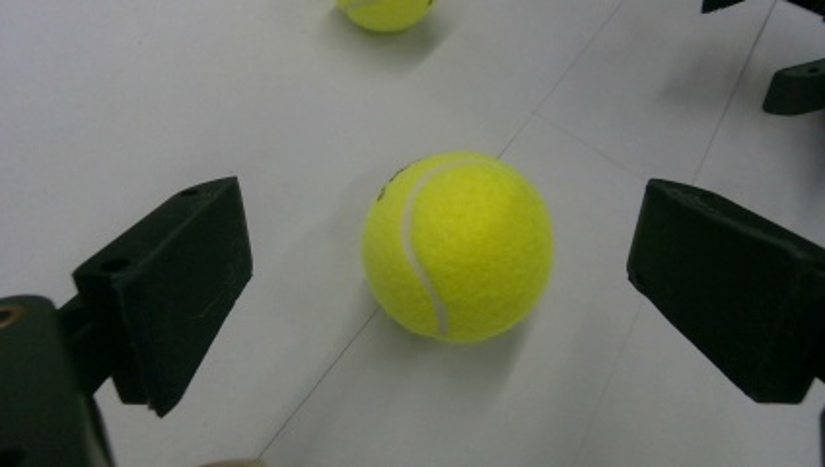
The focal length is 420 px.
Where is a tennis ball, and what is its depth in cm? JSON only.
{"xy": [456, 248], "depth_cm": 12.1}
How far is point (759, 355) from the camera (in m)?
0.065
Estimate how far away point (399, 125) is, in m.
0.219
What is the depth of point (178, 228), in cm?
7.1
